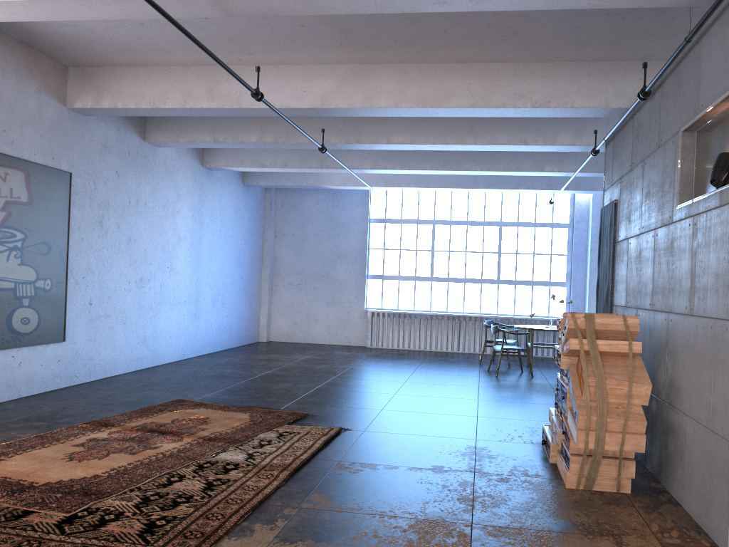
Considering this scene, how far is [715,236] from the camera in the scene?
3.97m

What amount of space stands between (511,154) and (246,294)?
659 centimetres

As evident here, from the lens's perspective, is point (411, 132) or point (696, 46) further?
point (411, 132)

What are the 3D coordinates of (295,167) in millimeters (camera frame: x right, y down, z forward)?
(-1724, -2150, 11277)

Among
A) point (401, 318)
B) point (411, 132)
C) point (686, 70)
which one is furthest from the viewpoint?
point (401, 318)

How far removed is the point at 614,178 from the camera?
7218 millimetres

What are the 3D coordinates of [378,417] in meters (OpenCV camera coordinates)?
(-0.14, 1.43, 6.90)

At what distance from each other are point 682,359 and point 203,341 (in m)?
9.25

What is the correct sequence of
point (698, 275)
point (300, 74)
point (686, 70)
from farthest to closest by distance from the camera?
point (300, 74) → point (686, 70) → point (698, 275)

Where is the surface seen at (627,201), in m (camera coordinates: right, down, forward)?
(2.44, -0.89, 6.51)

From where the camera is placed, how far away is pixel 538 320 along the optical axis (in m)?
14.1

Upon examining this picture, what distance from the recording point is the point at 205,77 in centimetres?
749

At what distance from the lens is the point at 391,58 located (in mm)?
7003

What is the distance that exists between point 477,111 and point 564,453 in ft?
13.1

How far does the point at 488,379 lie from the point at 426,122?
4121mm

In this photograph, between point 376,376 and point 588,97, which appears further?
point 376,376

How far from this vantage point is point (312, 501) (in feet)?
13.7

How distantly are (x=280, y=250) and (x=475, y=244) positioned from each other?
15.1 ft

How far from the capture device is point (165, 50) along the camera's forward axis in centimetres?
703

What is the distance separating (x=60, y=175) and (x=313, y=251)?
757 cm

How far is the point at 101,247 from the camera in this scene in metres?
8.58

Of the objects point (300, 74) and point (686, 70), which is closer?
point (686, 70)

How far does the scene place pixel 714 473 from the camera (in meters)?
3.82
